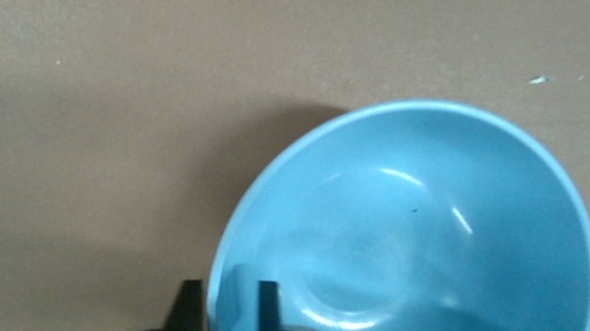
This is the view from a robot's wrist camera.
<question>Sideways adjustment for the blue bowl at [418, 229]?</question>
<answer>0.075m to the right</answer>
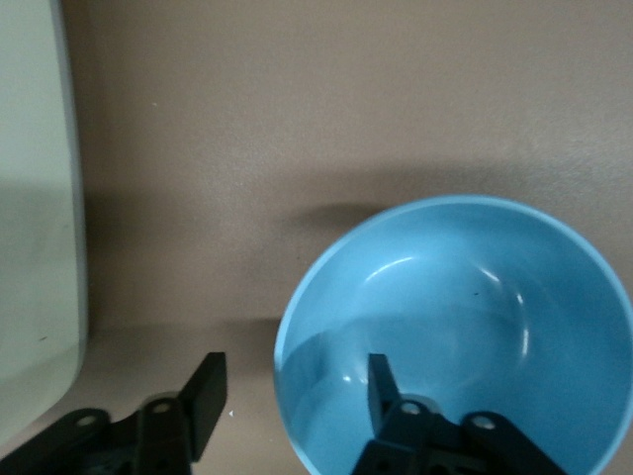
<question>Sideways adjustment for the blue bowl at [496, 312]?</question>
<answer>0.092m to the right</answer>
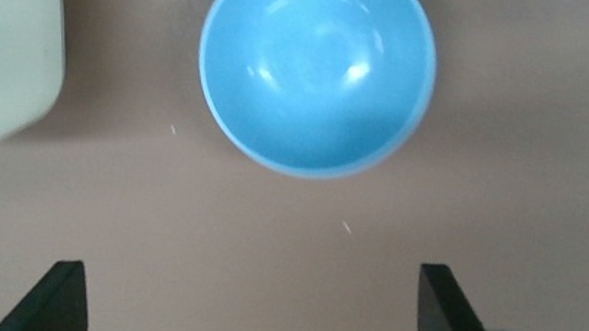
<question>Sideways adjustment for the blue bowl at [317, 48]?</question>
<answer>0.029m to the right</answer>
